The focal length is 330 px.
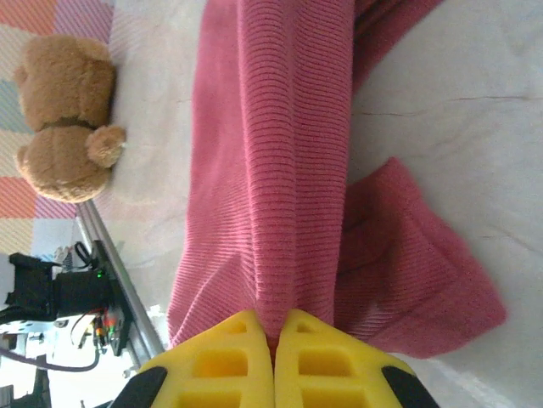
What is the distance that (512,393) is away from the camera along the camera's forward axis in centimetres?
11.0

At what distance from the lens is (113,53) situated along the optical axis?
1.757ft

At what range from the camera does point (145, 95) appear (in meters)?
0.406

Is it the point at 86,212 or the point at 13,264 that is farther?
the point at 86,212

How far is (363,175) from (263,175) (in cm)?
8.9

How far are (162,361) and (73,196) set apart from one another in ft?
1.602

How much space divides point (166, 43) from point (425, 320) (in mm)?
365

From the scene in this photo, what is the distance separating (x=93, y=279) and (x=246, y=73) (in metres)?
0.457

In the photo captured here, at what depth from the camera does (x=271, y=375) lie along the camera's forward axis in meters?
0.061

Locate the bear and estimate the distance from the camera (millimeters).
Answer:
(64, 119), 470 millimeters

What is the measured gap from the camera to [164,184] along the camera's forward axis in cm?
34.8

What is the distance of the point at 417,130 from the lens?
0.140 meters

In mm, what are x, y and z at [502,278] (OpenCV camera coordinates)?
(81, 25, 114)

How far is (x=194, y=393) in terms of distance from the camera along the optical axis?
58 millimetres

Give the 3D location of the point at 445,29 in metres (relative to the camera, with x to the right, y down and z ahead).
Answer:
(0.071, -0.071, 0.133)

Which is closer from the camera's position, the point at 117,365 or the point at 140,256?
the point at 140,256

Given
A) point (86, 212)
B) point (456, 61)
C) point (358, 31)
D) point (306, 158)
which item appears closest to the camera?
point (306, 158)

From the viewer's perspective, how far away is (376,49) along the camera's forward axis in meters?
0.155
